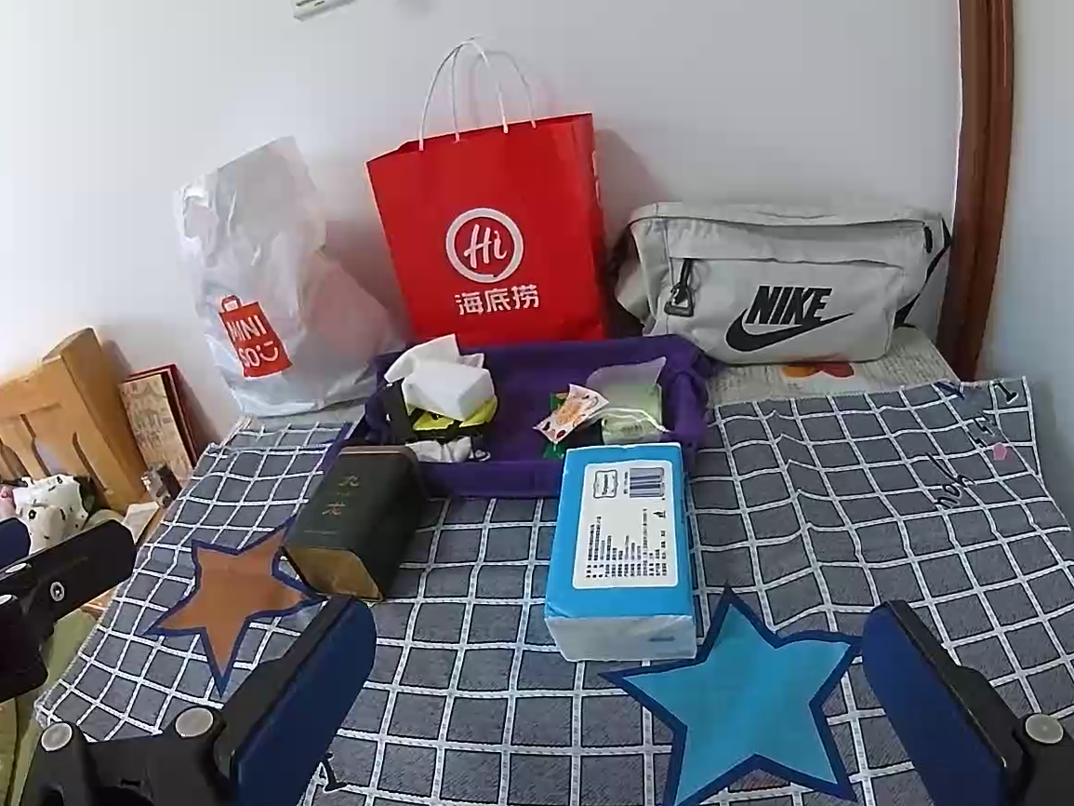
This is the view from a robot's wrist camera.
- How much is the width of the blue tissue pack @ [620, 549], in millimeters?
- approx. 88 mm
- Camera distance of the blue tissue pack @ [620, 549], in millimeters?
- approx. 362 mm
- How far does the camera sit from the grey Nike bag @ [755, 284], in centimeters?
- approx. 58 cm
